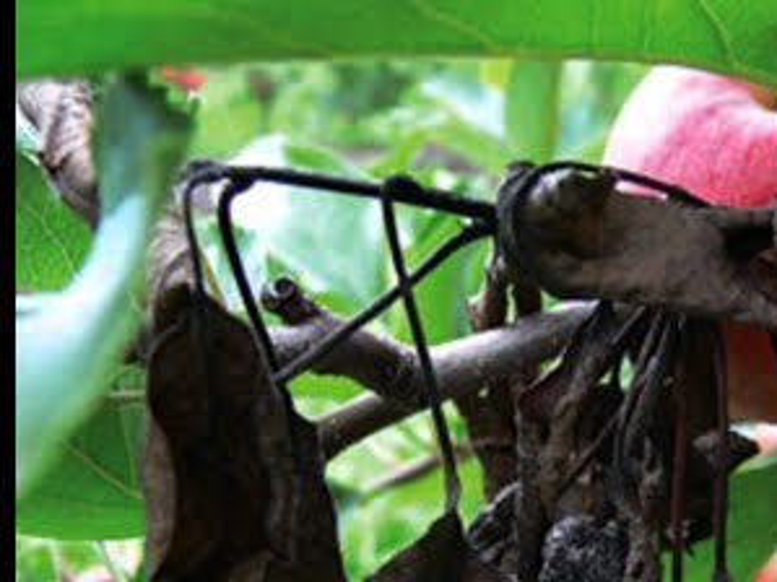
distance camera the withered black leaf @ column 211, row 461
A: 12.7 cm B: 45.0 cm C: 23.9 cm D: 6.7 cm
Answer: B: 45.0 cm
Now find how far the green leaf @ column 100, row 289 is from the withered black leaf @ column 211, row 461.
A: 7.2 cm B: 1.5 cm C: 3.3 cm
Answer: A: 7.2 cm
